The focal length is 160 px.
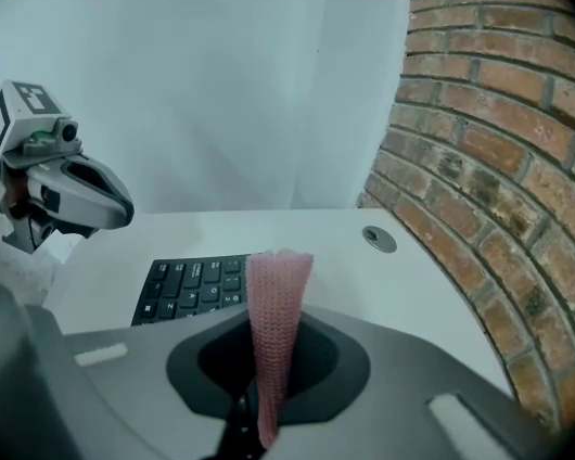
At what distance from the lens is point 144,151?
29.4cm

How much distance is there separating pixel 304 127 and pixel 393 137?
206 millimetres

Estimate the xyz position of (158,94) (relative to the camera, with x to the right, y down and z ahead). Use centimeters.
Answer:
(-27.4, -29.1, 22.7)

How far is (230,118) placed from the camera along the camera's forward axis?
297 mm

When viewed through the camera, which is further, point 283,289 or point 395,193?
point 395,193

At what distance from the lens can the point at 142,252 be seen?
0.575 ft

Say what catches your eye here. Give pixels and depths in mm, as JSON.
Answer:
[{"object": "pink cloth", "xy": [276, 309], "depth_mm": 74}]

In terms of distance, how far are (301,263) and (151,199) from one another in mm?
497

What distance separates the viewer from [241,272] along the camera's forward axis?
0.154 meters

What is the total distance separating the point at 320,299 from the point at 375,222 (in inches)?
8.46

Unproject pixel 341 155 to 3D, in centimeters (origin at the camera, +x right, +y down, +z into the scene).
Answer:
(13.3, -18.1, 37.2)

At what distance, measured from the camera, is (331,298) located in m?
0.177

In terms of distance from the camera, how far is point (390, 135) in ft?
1.037

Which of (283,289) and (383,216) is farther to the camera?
(383,216)

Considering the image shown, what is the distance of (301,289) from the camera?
0.080 metres

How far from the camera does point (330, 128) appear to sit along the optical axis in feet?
1.074

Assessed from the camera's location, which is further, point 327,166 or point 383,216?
point 327,166

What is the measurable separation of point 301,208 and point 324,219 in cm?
17.6
